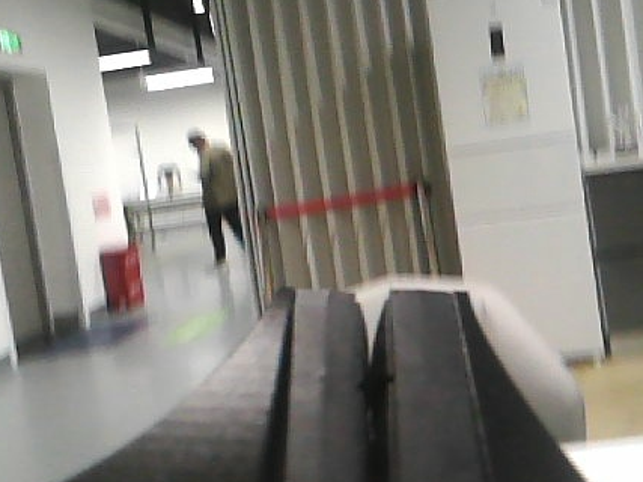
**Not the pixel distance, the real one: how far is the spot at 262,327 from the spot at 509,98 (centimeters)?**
330.0

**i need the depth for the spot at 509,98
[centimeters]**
322.4

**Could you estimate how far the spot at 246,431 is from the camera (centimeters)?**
8.1

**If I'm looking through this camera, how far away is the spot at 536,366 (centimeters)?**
113.6

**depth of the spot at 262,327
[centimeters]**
10.2

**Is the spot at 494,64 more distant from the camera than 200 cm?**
Yes

